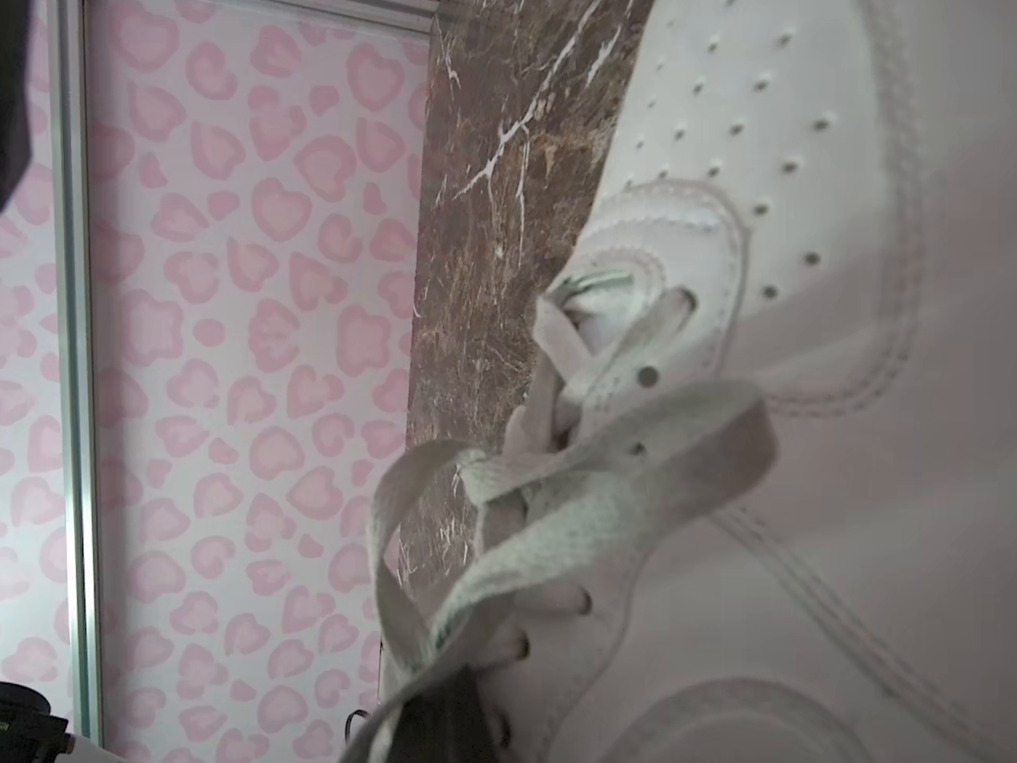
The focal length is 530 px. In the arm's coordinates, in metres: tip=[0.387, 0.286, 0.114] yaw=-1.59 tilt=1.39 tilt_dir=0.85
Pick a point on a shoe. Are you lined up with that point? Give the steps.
Shoe: pixel (818, 615)
Spot straight below the gripper: (881, 655)
Offset right in the image ≈ 0.035 m, after correcting for the viewing angle (in raw pixels, the point is left of the landing spot)
Offset up in the image ≈ 0.016 m
Image right, in the arm's axes = (cos(yaw), sin(yaw)) = (cos(-1.59), sin(-1.59)) = (-0.019, -1.000)
Image up, in the arm's axes = (-sin(yaw), cos(yaw)) = (1.000, -0.019)
Move = offset right × image right + offset up × image up = 0.035 × (-0.019, -1.000) + 0.016 × (1.000, -0.019) = (0.015, -0.035) m
Target = tip + move = (0.387, 0.286) + (0.015, -0.035) = (0.402, 0.251) m
Length of the move = √(0.015² + (-0.035)²) = 0.038 m
Lined up (within 0.02 m)? 0.038 ≥ 0.02, so no
